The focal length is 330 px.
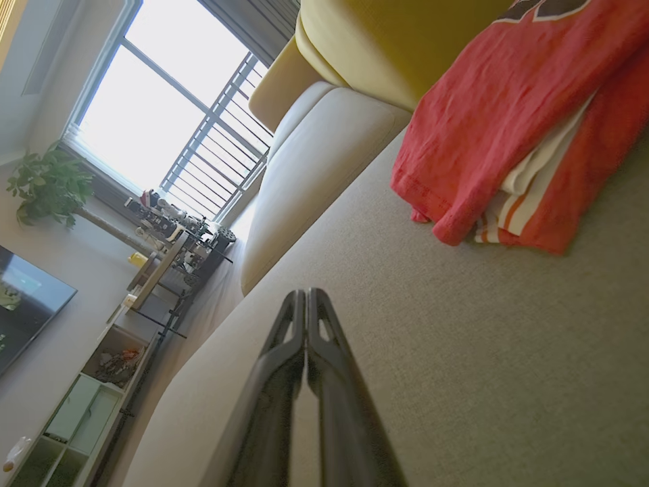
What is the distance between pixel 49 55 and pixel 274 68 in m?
2.452

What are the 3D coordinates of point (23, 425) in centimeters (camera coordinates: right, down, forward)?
(-204.3, 124.5, 208.5)

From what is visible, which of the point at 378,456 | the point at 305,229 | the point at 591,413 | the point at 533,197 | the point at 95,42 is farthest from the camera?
the point at 95,42

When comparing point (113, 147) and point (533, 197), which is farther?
point (113, 147)

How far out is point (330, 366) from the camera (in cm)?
7.3

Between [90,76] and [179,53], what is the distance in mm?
979

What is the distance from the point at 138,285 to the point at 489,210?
338.0 cm

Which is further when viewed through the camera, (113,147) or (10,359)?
(113,147)

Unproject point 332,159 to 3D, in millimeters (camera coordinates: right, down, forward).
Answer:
(17, -186, 749)

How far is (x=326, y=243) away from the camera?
1.355ft

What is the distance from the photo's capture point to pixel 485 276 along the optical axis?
21.1 centimetres

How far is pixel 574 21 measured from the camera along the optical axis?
0.199 meters

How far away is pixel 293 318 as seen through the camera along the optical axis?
89mm

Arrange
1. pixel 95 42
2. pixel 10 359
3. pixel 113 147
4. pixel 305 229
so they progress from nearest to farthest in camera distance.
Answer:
pixel 305 229
pixel 10 359
pixel 95 42
pixel 113 147

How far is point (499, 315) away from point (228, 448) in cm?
17.8

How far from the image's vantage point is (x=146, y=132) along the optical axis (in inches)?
153.10

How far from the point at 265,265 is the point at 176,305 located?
2.732 meters

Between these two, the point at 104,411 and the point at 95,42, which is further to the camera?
the point at 95,42

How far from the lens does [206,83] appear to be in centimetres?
373.1

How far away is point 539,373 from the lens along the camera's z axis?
0.164 metres

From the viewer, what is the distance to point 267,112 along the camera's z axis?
2866mm

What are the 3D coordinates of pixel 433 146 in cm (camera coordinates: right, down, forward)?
(8.5, -7.6, 27.0)

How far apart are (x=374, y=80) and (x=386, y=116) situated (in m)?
0.162
